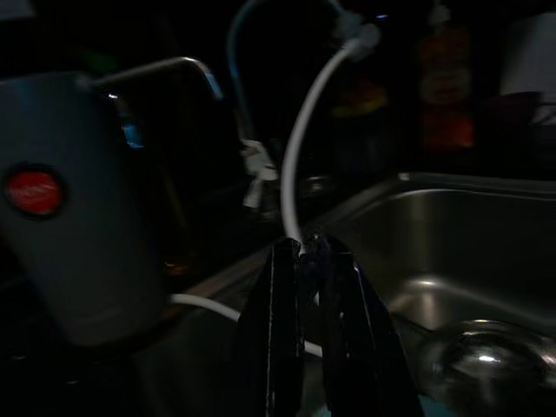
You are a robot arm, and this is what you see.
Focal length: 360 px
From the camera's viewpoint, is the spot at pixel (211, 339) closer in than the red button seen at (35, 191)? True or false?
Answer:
false
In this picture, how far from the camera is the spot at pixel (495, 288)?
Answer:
roughly 53.2 cm
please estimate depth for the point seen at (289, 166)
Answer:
roughly 41.0 cm
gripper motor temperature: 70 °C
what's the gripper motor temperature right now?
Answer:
the gripper motor is at 70 °C.
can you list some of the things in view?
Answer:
a sink, a white hose, a grey container with a red round logo, bottles, a black gripper
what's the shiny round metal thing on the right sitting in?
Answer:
the metal sink
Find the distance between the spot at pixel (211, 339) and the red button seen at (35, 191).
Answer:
roughly 25.7 cm
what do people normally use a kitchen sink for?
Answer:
washing dishes
